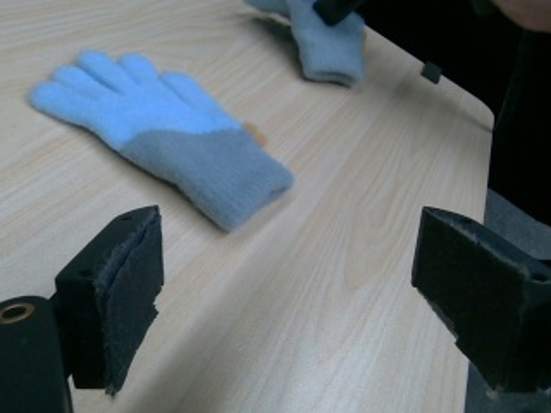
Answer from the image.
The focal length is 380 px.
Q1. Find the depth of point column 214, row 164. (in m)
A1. 0.177 m

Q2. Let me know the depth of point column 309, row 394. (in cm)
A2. 14.3 cm

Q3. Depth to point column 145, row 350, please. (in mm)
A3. 130 mm

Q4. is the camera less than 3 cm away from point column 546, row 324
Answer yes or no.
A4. No

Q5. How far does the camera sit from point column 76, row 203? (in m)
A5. 0.154 m

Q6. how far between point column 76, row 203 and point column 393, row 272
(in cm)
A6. 16.0 cm

